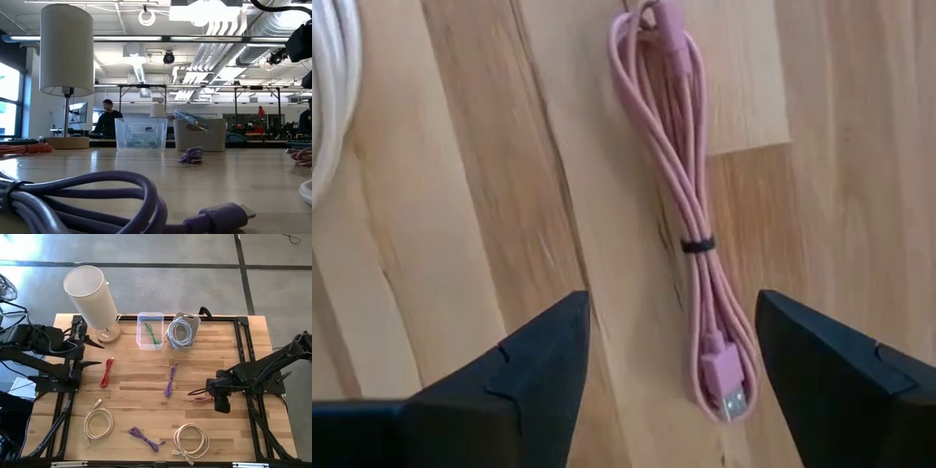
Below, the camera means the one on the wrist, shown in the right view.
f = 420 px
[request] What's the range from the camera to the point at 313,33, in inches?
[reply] It's about 6.2 inches away.
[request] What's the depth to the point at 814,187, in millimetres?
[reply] Looks like 156 millimetres.
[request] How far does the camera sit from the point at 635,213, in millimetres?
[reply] It's 173 millimetres away.
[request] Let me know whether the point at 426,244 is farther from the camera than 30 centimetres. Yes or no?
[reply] No
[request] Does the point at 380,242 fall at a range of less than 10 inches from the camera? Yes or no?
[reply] Yes
